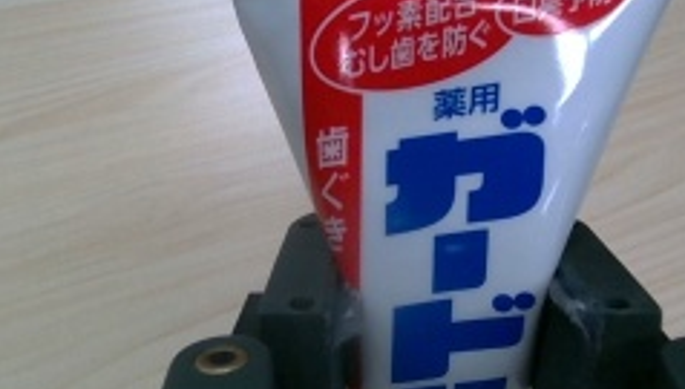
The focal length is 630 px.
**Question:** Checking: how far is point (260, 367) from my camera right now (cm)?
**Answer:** 7.0 centimeters.

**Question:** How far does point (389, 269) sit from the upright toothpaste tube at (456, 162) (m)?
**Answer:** Close to 0.016 meters.

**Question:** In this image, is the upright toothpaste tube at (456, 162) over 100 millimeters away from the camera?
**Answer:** No

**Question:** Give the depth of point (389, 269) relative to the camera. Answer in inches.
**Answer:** Around 3.2 inches.

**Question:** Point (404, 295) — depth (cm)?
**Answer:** Somewhere near 8.2 centimeters.

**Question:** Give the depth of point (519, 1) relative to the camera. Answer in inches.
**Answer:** It's 2.8 inches away.

